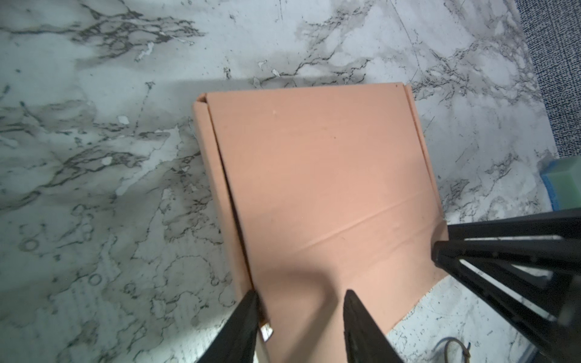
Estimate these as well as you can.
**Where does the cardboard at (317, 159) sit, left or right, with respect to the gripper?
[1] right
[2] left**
[1] right

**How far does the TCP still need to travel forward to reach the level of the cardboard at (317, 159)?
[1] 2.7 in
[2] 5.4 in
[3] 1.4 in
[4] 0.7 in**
[3] 1.4 in

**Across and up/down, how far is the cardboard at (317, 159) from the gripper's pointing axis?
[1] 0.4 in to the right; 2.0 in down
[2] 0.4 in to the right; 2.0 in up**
[2] 0.4 in to the right; 2.0 in up

